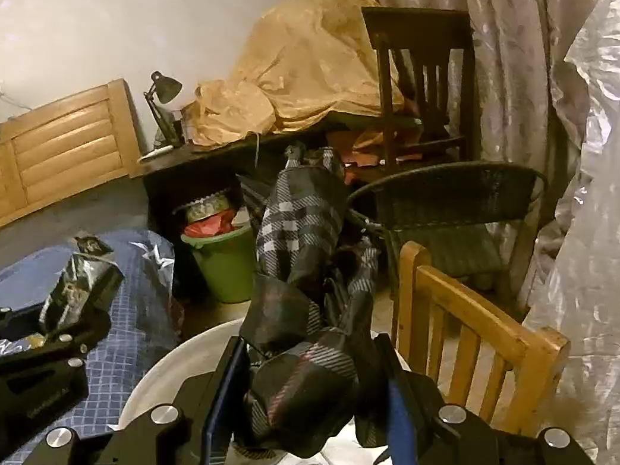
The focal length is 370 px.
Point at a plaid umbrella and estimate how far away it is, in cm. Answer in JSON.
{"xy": [307, 327], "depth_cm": 11.1}
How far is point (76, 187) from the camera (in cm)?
163.9
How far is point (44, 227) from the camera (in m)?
1.220
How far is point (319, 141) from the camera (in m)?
1.411
